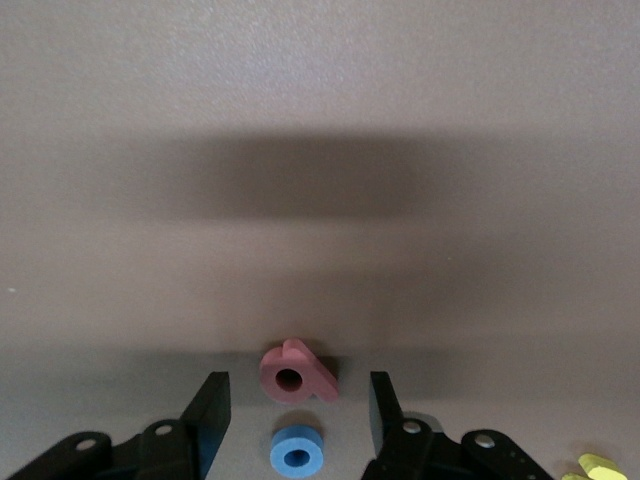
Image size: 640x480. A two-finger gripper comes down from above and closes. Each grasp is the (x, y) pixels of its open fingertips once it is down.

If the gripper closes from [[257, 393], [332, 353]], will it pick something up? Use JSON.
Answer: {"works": true}

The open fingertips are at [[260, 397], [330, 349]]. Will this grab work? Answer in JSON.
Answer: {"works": true}

